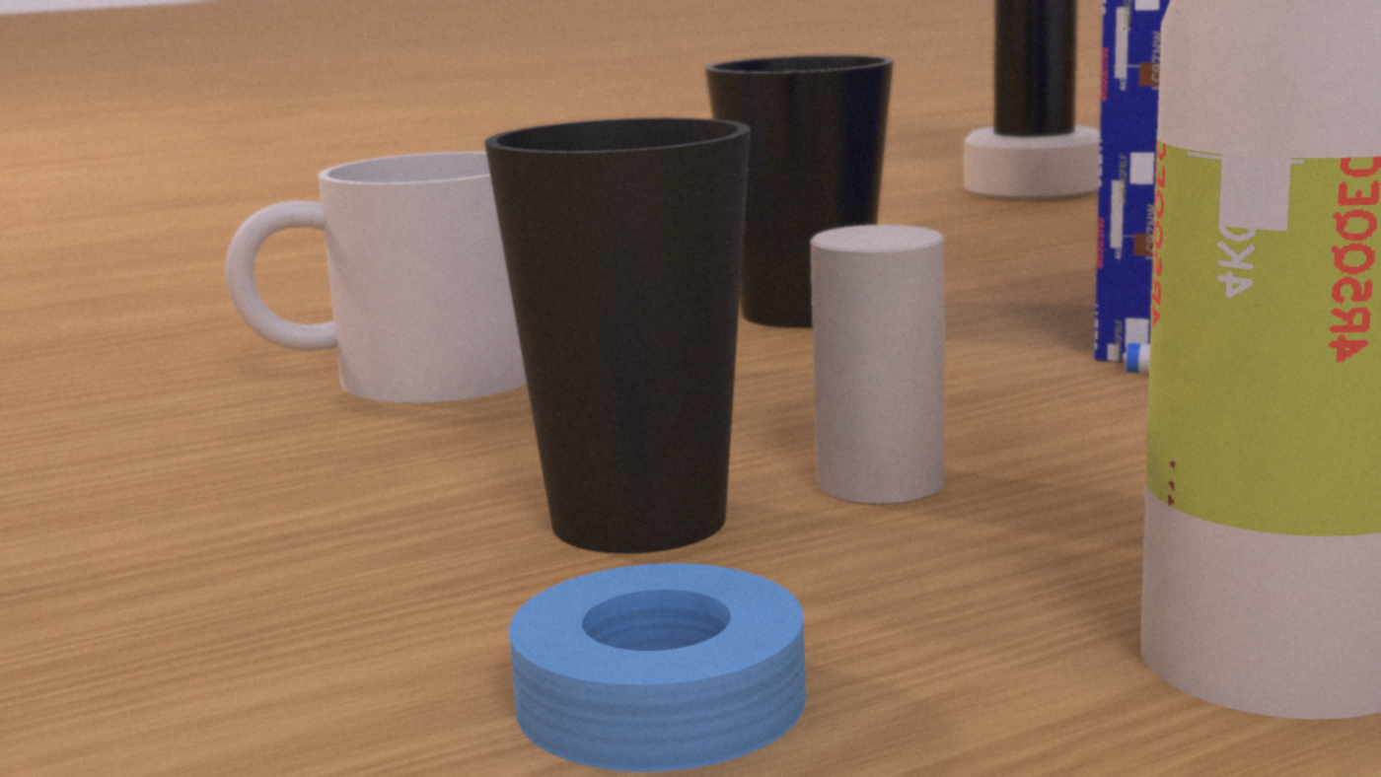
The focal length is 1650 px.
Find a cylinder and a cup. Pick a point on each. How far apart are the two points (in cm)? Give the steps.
Cylinder: at (878, 363), depth ≈ 45.8 cm
Cup: at (627, 318), depth ≈ 41.8 cm
Offset across the image ≈ 6.9 cm
Depth offset = 45.8 - 41.8 = 4.0 cm
Total distance = √(offset across the image² + depth offset²) = √(6.9² + 4.0²) = 8.0 cm
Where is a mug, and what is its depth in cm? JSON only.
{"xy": [399, 279], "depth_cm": 58.1}
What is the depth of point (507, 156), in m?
0.415
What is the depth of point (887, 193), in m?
0.986
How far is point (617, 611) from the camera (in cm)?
36.7
